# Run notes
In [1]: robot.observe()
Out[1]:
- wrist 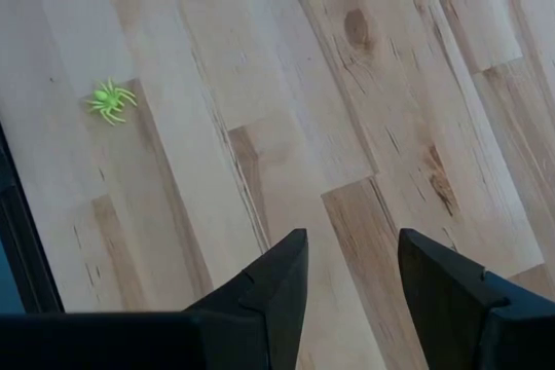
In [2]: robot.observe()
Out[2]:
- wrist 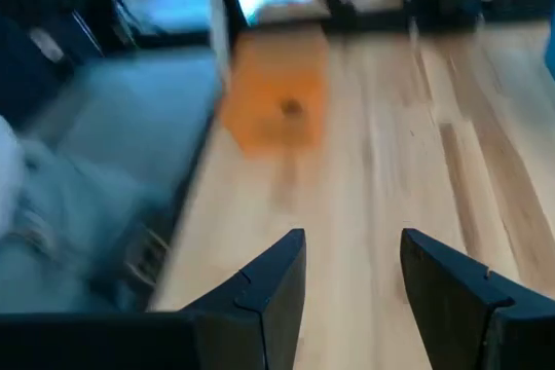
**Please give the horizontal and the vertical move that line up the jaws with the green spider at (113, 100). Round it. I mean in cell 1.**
16cm to the left; 3cm up

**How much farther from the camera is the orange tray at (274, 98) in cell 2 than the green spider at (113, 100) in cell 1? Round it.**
29cm

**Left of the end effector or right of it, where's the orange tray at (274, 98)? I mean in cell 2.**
left

